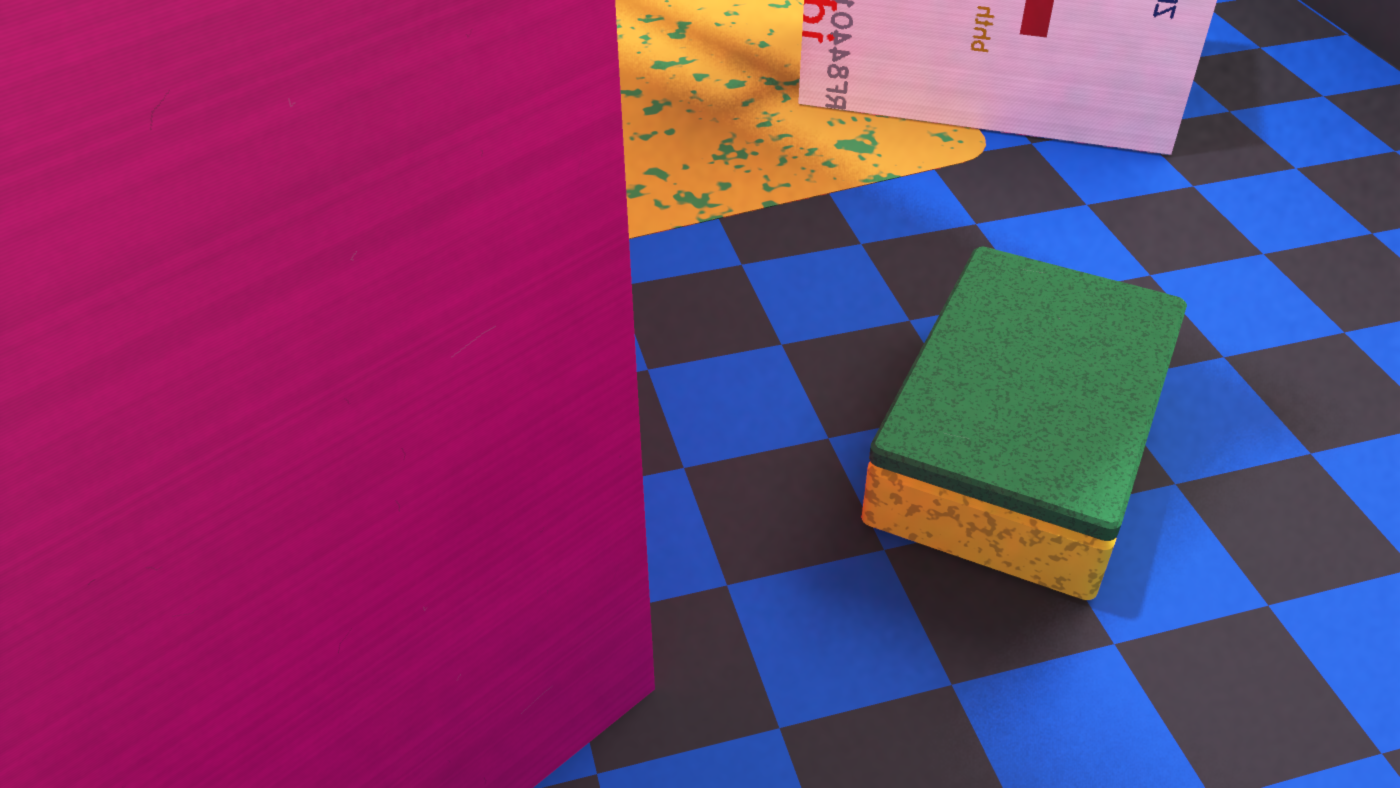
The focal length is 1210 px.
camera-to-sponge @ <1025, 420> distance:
28.3 cm
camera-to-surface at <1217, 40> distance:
47.8 cm
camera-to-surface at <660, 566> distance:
28.7 cm
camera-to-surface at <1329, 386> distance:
33.1 cm
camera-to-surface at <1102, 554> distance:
26.5 cm
